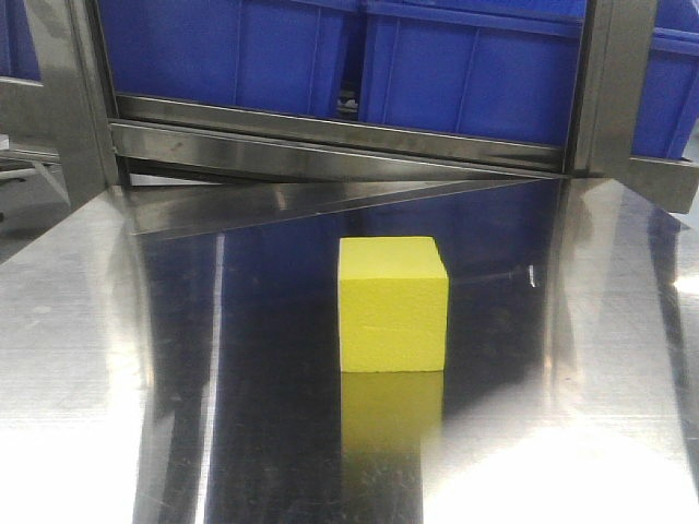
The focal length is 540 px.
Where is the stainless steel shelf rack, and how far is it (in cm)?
(82, 161), 65.8 cm
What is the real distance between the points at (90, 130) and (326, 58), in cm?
31.0
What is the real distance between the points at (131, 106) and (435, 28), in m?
0.398
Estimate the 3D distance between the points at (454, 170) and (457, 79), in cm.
12.2
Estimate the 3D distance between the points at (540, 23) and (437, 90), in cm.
14.9
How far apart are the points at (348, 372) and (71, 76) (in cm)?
52.2
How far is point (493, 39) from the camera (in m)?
0.684
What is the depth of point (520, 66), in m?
0.696
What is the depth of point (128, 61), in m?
0.716
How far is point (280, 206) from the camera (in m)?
0.694
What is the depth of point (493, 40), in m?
0.685
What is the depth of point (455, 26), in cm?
67.2
